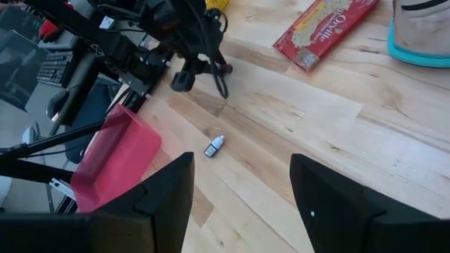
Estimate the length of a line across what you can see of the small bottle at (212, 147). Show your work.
True span: about 5.0 cm
Opposite edges: (206, 156), (223, 136)
Apparent span = sqrt((223 - 206)^2 + (156 - 136)^2) = 26 px
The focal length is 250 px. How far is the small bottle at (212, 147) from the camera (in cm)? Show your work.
Depth = focal length * true span / apparent span = 250 * 5.0 / 26 = 48.1 cm
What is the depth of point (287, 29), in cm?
47.6
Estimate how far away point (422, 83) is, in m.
0.32
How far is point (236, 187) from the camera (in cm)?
43.3
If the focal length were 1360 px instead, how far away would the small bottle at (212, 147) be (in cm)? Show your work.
Depth = focal length * true span / apparent span = 1360 * 5.0 / 26 = 261.5 cm
